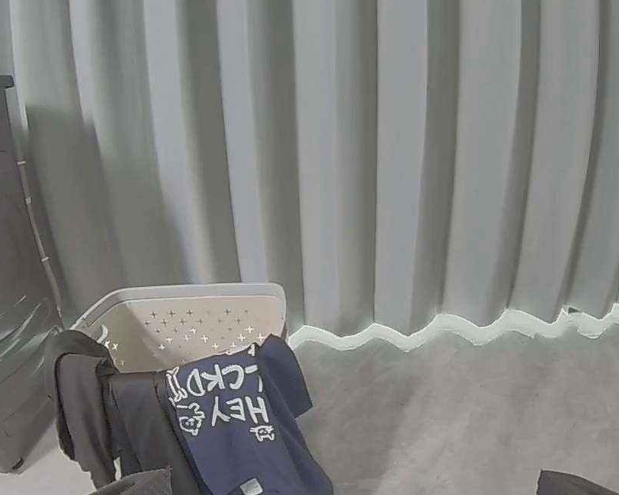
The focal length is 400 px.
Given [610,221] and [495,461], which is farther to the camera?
[610,221]

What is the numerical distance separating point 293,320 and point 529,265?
0.740 metres

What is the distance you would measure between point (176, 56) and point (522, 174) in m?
0.940

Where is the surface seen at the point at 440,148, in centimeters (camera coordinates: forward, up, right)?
(98.3, 26.2, 33.7)

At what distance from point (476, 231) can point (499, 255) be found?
9.9 cm

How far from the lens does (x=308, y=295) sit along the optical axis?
1.168 meters

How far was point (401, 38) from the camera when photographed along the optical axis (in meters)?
0.889

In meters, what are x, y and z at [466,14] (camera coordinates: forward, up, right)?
(0.887, 0.601, 0.388)

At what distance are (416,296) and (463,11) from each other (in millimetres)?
779

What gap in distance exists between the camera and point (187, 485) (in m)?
0.545

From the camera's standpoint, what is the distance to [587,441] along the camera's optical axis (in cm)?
69.0

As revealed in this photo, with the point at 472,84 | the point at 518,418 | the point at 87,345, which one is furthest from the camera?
the point at 472,84

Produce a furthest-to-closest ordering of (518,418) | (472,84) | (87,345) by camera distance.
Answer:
(472,84) > (518,418) > (87,345)

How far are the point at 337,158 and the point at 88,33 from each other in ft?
2.356

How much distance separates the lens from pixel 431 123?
3.066ft

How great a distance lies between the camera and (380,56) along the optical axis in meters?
0.935

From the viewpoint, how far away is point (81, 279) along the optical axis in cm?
111.4

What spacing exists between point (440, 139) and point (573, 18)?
19.52 inches

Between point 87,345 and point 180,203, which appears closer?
point 87,345

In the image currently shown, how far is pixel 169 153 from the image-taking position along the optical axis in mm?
1029

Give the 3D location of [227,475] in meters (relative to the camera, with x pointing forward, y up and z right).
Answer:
(0.546, -0.346, -0.131)

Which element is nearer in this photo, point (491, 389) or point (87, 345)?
point (87, 345)

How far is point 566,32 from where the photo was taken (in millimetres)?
846
